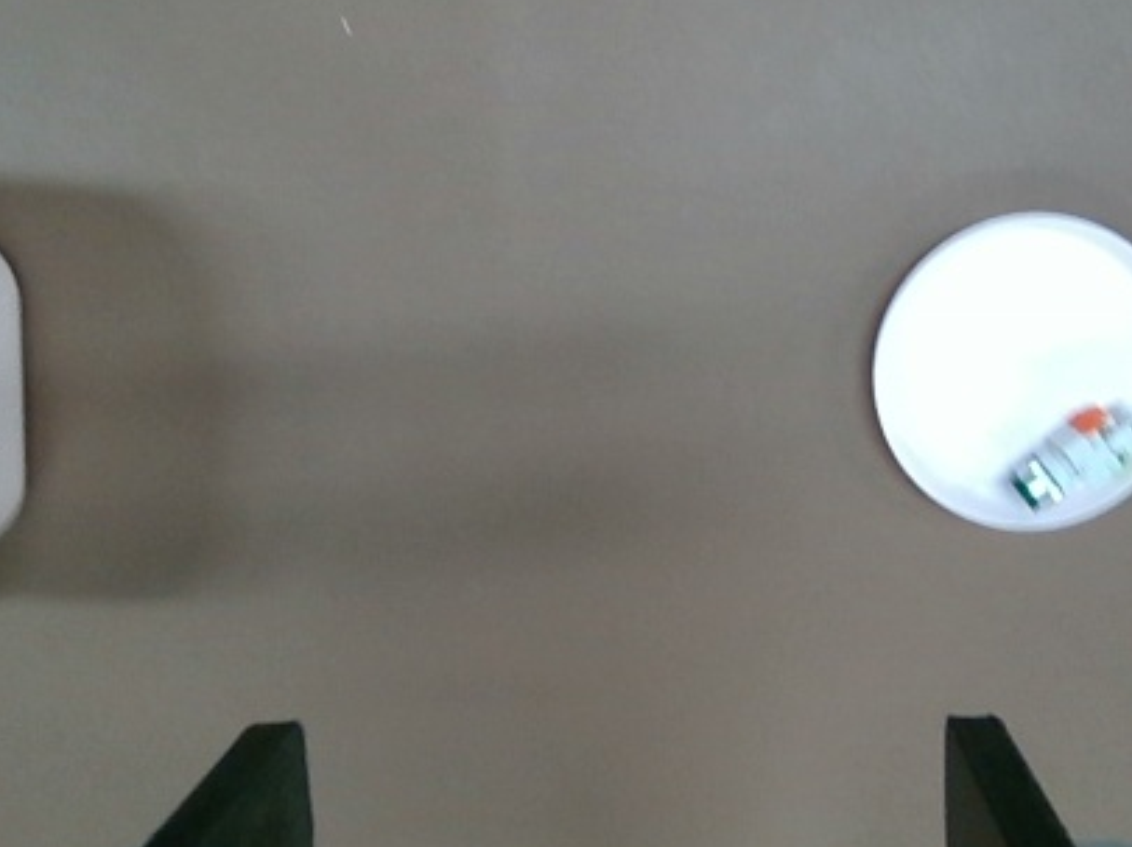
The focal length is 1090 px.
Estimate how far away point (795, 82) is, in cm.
62.1
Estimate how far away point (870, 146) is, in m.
0.626
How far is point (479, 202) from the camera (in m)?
0.631
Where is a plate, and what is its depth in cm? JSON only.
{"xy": [1029, 373], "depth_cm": 64.1}
